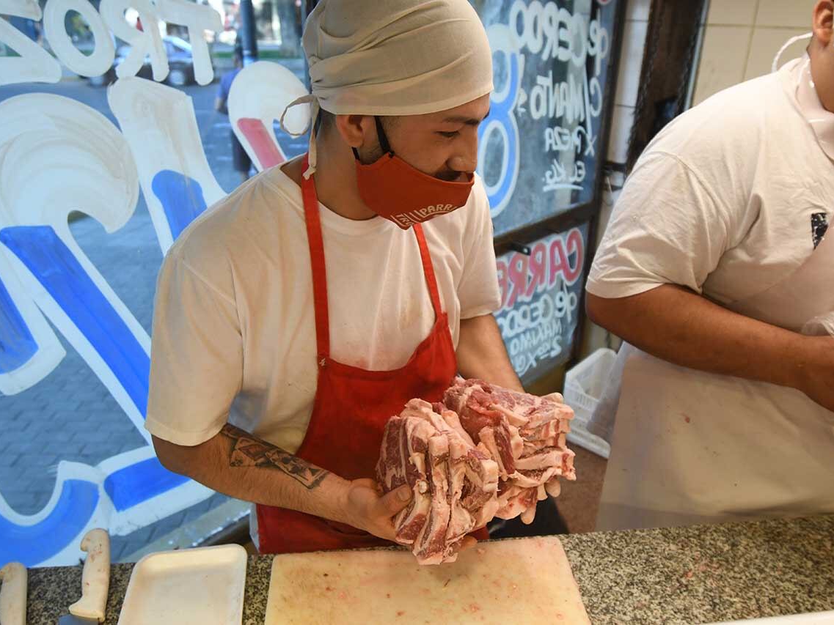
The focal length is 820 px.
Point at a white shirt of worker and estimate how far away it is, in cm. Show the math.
Position in the image: (272, 308)
Opposite edges: (151, 370), (491, 229)
Span in pixels = √((491 - 151)² + (370 - 229)²) = 368 px
Real span ≈ 51.2 cm
Distance from the camera = focal length × real span / span in pixels = 820 × 51.2 / 368 = 114.1 cm
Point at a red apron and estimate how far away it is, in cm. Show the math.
Position in the image: (353, 405)
Opposite edges: (319, 549), (414, 226)
Span in pixels = √((414 - 319)² + (549 - 226)²) = 337 px
Real span ≈ 50.3 cm
Distance from the camera = focal length × real span / span in pixels = 820 × 50.3 / 337 = 122.4 cm
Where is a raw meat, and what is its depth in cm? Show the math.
Position in the image: (472, 461)
Opposite edges: (395, 518), (570, 409)
Span in pixels = √((570 - 395)² + (518 - 409)²) = 206 px
Real span ≈ 27.1 cm
Distance from the camera = focal length × real span / span in pixels = 820 × 27.1 / 206 = 107.9 cm
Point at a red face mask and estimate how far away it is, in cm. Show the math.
Position in the image: (405, 189)
Opposite edges: (356, 170), (459, 207)
Span in pixels = √((459 - 356)² + (207 - 170)²) = 109 px
Real span ≈ 14.8 cm
Distance from the camera = focal length × real span / span in pixels = 820 × 14.8 / 109 = 111.3 cm
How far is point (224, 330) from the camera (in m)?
1.086
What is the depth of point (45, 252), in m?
1.493
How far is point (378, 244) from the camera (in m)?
1.180
